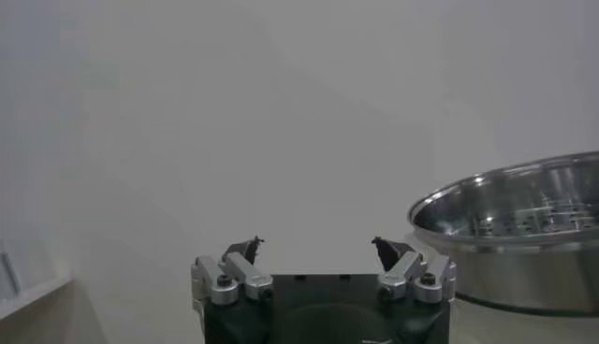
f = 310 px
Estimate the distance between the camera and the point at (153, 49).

0.630 metres.

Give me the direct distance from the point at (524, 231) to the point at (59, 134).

0.871 metres.

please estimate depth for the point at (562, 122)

0.632 metres.

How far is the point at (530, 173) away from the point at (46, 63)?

0.922 metres.

